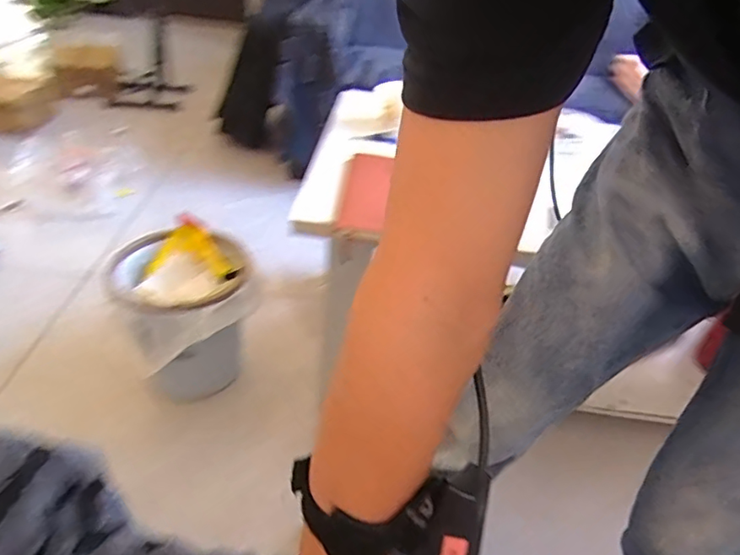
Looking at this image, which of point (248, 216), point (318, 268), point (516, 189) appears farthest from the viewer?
point (248, 216)

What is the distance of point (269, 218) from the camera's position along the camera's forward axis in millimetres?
1730

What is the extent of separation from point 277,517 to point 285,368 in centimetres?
37.7

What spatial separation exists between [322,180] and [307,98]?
76.6cm

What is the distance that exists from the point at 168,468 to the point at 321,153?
674 millimetres

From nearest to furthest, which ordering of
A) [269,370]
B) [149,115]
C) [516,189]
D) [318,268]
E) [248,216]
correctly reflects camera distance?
[516,189]
[269,370]
[318,268]
[248,216]
[149,115]

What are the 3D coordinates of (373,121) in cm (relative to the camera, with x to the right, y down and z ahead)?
(0.6, -30.4, 105.3)

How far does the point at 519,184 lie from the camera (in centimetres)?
23.2

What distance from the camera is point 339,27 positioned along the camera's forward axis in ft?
5.979

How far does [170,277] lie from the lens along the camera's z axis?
1.084m

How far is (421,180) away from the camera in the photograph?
24.1 centimetres

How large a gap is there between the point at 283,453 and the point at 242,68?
1293 mm

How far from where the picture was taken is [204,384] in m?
1.111

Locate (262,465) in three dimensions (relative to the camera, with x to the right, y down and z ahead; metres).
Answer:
(-0.216, 0.379, 1.094)

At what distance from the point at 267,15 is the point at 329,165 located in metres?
1.035

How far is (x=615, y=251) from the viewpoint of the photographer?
47.5 centimetres

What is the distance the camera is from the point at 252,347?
124.8 cm

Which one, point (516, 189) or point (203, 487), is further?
point (203, 487)

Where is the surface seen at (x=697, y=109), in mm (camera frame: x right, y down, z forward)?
(262, -135, 435)

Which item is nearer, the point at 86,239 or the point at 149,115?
the point at 86,239

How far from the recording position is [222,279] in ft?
3.492

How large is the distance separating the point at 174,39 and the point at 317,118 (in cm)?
122.4

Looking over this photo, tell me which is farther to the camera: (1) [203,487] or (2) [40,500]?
(1) [203,487]
